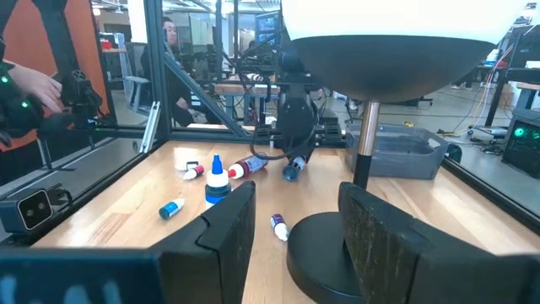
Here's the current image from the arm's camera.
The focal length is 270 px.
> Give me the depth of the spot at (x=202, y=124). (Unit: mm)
890mm
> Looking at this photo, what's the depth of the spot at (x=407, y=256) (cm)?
5.9cm
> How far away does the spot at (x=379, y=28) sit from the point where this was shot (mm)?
179mm
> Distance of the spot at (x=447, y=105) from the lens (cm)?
446.0cm
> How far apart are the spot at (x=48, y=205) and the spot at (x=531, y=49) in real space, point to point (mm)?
4323mm
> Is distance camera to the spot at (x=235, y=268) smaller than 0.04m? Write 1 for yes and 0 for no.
0
